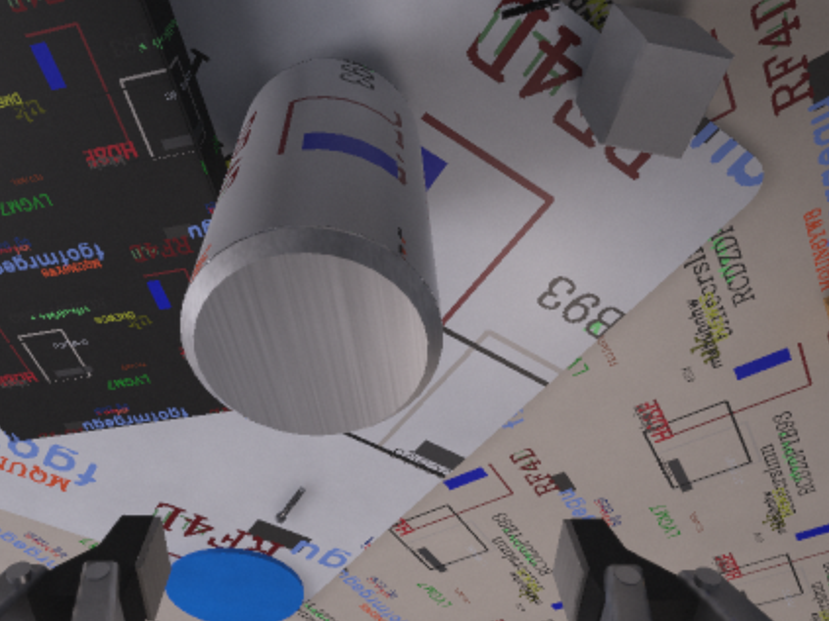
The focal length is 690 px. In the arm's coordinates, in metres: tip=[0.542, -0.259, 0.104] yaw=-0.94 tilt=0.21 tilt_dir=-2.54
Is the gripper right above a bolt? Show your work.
Bolt: at (534, 6)
Going straight down, the gripper lands at: (362, 409)
Error right in the image ≈ 0.054 m
Error up in the image ≈ 0.067 m
Image right, in the arm's axes = (cos(yaw), sin(yaw)) = (cos(-0.94), sin(-0.94)) = (0.590, -0.808)
Image up, in the arm's axes = (-sin(yaw), cos(yaw)) = (0.808, 0.590)
Move = error right × image right + error up × image up = 0.054 × (0.590, -0.808) + 0.067 × (0.808, 0.590) = (0.086, -0.004) m
Target = tip + move = (0.542, -0.259) + (0.086, -0.004) = (0.628, -0.263) m
Distance to move = √(0.086² + (-0.004)²) = 0.086 m
Lined up (within 0.02 m)? 0.086 ≥ 0.02, so no
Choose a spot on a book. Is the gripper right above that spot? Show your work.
Book: at (12, 130)
Going straight down, the gripper lands at: (362, 409)
Error right in the image ≈ -0.119 m
Error up in the image ≈ 0.036 m
Image right, in the arm's axes = (cos(yaw), sin(yaw)) = (cos(-0.94), sin(-0.94)) = (0.590, -0.808)
Image up, in the arm's axes = (-sin(yaw), cos(yaw)) = (0.808, 0.590)
Move = error right × image right + error up × image up = -0.119 × (0.590, -0.808) + 0.036 × (0.808, 0.590) = (-0.041, 0.117) m
Target = tip + move = (0.542, -0.259) + (-0.041, 0.117) = (0.501, -0.142) m
Distance to move = √((-0.041)² + 0.117²) = 0.124 m
Lined up (within 0.02 m)? 0.124 ≥ 0.02, so no
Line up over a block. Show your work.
Block: at (651, 81)
Going straight down, the gripper lands at: (362, 409)
Error right in the image ≈ 0.085 m
Error up in the image ≈ 0.055 m
Image right, in the arm's axes = (cos(yaw), sin(yaw)) = (cos(-0.94), sin(-0.94)) = (0.590, -0.808)
Image up, in the arm's axes = (-sin(yaw), cos(yaw)) = (0.808, 0.590)
Move = error right × image right + error up × image up = 0.085 × (0.590, -0.808) + 0.055 × (0.808, 0.590) = (0.095, -0.036) m
Target = tip + move = (0.542, -0.259) + (0.095, -0.036) = (0.637, -0.295) m
Distance to move = √(0.095² + (-0.036)²) = 0.102 m
Lined up before moving (within 0.02 m)? 0.102 ≥ 0.02, so no
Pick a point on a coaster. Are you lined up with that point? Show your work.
Coaster: at (234, 586)
Going straight down, the gripper lands at: (362, 409)
Error right in the image ≈ -0.087 m
Error up in the image ≈ -0.281 m
Image right, in the arm's axes = (cos(yaw), sin(yaw)) = (cos(-0.94), sin(-0.94)) = (0.590, -0.808)
Image up, in the arm's axes = (-sin(yaw), cos(yaw)) = (0.808, 0.590)
Move = error right × image right + error up × image up = -0.087 × (0.590, -0.808) + (-0.281) × (0.808, 0.590) = (-0.278, -0.095) m
Target = tip + move = (0.542, -0.259) + (-0.278, -0.095) = (0.264, -0.354) m
Distance to move = √((-0.278)² + (-0.095)²) = 0.294 m
Lined up (within 0.02 m)? 0.294 ≥ 0.02, so no
